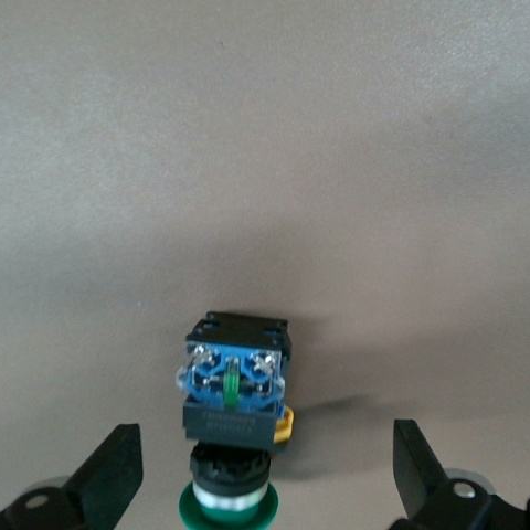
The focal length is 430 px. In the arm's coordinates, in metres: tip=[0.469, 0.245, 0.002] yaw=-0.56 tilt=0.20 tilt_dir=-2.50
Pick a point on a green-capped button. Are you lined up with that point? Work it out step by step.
Green-capped button: pixel (233, 411)
Going straight down, the gripper lands at: (270, 431)
Error right in the picture: about -0.009 m
Error up in the picture: about 0.023 m
Picture right, in the arm's axes = (cos(yaw), sin(yaw)) = (cos(-0.56), sin(-0.56)) = (0.847, -0.531)
Picture up, in the arm's axes = (-sin(yaw), cos(yaw)) = (0.531, 0.847)
Move = error right * picture right + error up * picture up = -0.009 * (0.847, -0.531) + 0.023 * (0.531, 0.847) = (0.005, 0.024) m
New position = tip + move = (0.469, 0.245) + (0.005, 0.024) = (0.474, 0.269) m
Length of the move = sqrt(0.005^2 + 0.024^2) = 0.025 m
Lined up (within 0.02 m)? 0.025 >= 0.02, so no
